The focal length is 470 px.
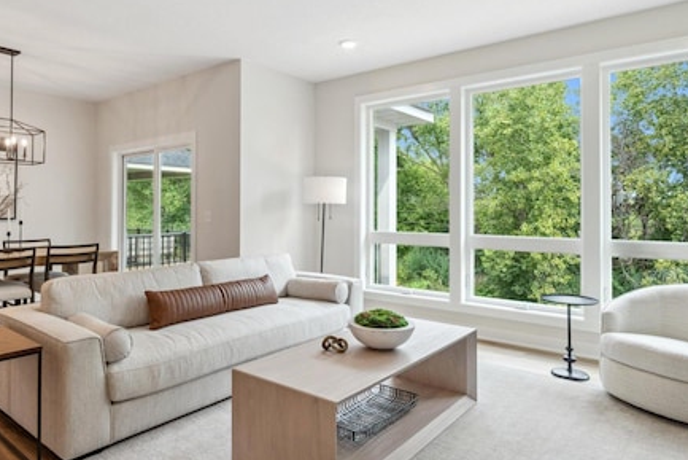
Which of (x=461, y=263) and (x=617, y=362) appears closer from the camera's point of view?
(x=617, y=362)

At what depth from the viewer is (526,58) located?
4.22 meters

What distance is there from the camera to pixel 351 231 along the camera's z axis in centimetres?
523

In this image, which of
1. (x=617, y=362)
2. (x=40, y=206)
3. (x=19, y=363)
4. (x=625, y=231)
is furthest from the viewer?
(x=40, y=206)

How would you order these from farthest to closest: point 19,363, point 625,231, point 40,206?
point 40,206, point 625,231, point 19,363

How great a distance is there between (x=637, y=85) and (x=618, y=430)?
261 centimetres

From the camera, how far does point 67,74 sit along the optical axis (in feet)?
16.0

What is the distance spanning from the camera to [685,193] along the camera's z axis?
3738 millimetres

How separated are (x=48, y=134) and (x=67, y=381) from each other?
4814 millimetres

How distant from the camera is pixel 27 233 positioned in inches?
217

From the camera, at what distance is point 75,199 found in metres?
6.03

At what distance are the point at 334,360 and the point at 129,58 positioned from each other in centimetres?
377

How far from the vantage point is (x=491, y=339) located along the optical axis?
14.6 ft

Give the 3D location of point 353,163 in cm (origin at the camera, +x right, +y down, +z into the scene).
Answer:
(8, -74, 519)

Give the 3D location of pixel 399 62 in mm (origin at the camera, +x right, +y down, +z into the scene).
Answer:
(549, -1713, 4866)

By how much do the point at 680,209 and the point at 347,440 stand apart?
3.08 meters

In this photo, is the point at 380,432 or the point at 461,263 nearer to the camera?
the point at 380,432

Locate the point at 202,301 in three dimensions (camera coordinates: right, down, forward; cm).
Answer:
(-98, 49, 320)

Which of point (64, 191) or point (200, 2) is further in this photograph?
point (64, 191)

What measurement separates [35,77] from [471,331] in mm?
5223

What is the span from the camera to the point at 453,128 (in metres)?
4.58

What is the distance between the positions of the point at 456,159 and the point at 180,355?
313 centimetres

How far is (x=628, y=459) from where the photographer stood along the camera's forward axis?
2430 mm
